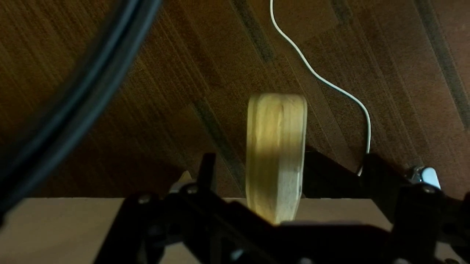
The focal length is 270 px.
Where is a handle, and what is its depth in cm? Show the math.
Pixel: (276, 157)
Edge pixels: (246, 157), (304, 160)
Size in pixels = sqrt((304 - 246)**2 + (160 - 157)**2) = 58 px
Physical size ~ 3.5 cm
Depth = focal length * physical size / size in pixels = 270 * 3.5 / 58 = 16.3 cm
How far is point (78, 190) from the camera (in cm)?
98.6
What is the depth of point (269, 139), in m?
0.153
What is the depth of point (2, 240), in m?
0.298
